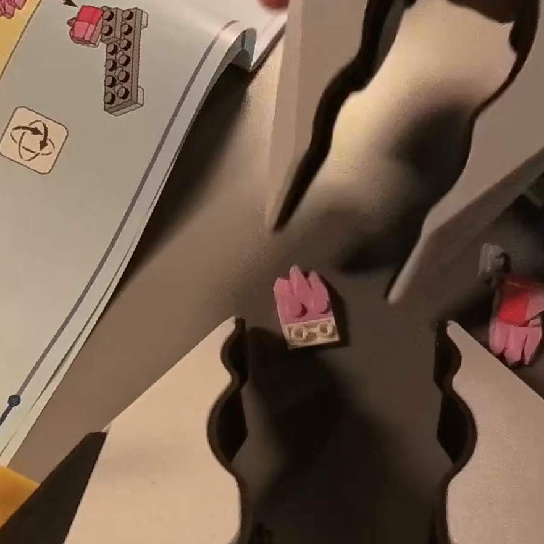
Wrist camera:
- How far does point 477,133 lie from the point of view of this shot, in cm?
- 12.1 cm.
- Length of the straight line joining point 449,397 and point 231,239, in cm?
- 9.8 cm.
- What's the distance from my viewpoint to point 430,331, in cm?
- 16.0 cm.
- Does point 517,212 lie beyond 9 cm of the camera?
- Yes.
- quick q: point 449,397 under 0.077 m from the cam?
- No.
